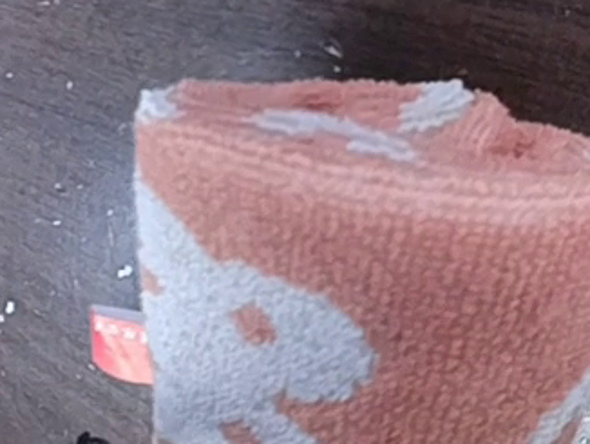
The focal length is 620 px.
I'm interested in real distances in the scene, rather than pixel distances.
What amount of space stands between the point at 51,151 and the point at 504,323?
4.85 inches

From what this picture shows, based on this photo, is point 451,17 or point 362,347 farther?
point 451,17

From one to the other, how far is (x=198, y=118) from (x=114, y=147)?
0.069 m

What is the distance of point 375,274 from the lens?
70 millimetres

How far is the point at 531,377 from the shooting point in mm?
69

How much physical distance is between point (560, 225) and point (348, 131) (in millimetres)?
28

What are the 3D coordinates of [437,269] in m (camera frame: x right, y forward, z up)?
(0.016, 0.067, -0.005)

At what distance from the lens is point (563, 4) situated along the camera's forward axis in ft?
0.323

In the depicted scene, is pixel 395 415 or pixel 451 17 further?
pixel 451 17

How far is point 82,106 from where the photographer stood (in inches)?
5.60

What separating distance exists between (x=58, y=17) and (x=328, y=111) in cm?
9.2

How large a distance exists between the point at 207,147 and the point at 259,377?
32mm

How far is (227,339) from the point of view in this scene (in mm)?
86

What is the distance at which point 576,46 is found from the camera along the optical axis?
100mm

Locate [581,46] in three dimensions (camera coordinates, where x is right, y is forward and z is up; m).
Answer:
(0.052, 0.099, 0.031)

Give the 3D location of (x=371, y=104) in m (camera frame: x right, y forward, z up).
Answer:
(0.011, 0.085, 0.017)

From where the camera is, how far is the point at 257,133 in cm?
7.5

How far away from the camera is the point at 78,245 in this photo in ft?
0.506

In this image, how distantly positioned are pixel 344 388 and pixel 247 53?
7.4 centimetres

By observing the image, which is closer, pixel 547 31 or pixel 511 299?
pixel 511 299

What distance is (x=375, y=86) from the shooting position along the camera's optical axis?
9.2 centimetres
